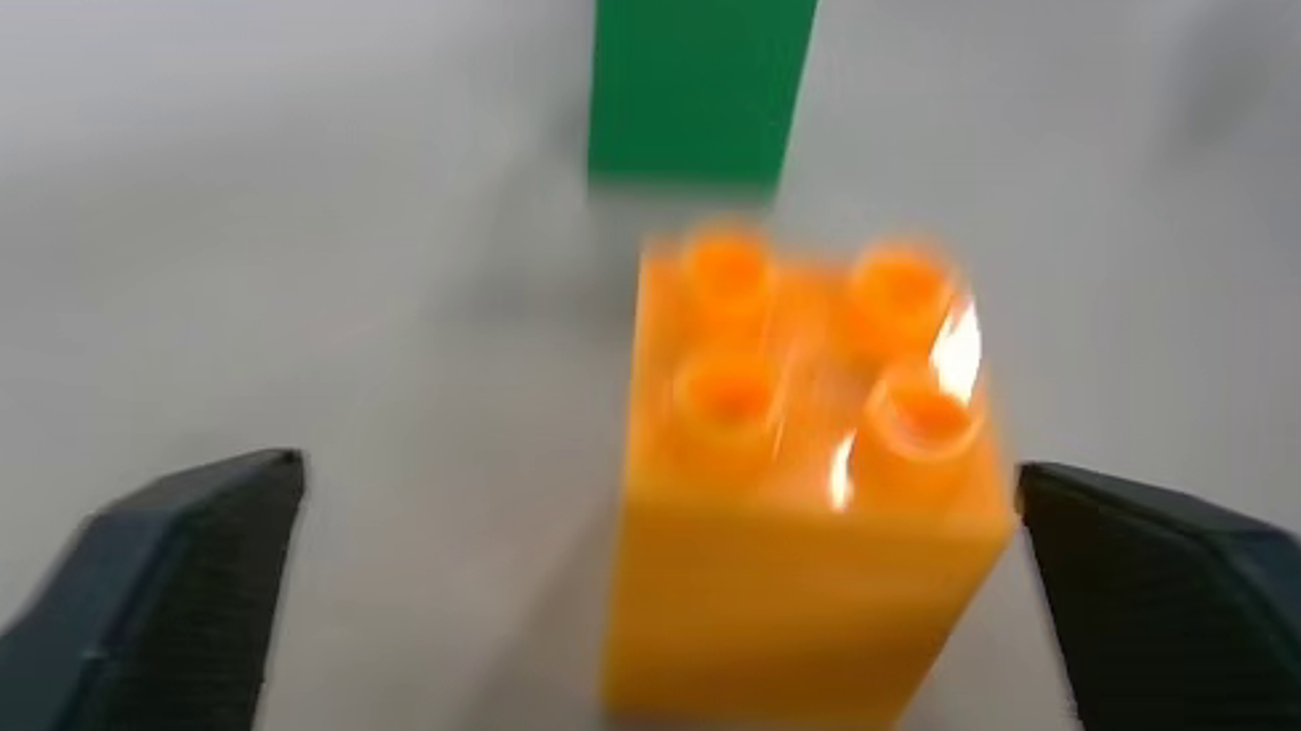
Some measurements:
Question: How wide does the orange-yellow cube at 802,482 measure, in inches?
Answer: Roughly 1.3in.

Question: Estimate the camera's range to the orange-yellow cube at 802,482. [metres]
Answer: Roughly 0.090m.

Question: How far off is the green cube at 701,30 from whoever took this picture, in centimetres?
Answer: Roughly 15.9cm.

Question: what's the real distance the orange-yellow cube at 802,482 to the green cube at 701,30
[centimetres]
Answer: Roughly 9.5cm.

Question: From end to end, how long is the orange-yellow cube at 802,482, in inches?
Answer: Roughly 1.9in.

